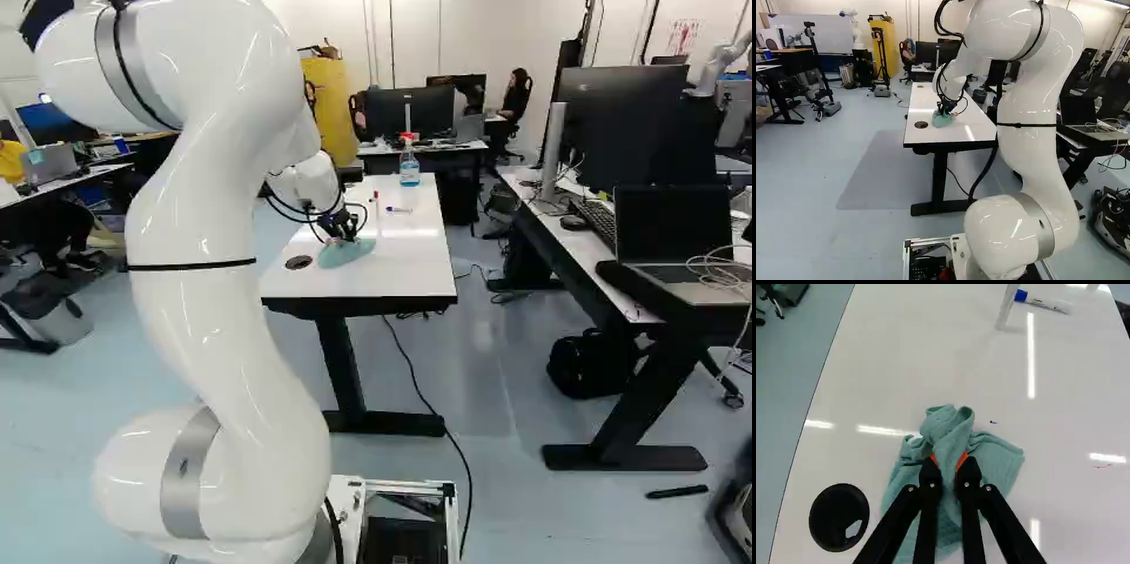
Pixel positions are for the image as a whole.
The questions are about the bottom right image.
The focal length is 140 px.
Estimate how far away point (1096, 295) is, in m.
0.296
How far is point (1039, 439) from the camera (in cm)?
21.8
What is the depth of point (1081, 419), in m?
0.226
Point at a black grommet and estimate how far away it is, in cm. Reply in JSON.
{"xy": [839, 518], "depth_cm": 19.3}
